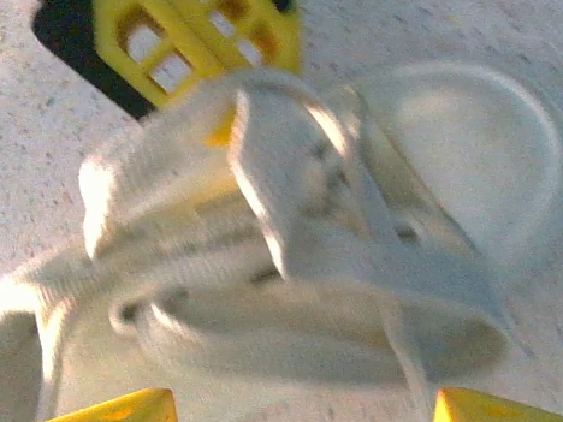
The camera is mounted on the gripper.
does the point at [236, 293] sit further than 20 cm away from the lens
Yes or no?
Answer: no
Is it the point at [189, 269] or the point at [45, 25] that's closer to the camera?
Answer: point at [45, 25]
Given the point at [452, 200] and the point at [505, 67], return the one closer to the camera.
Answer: point at [452, 200]
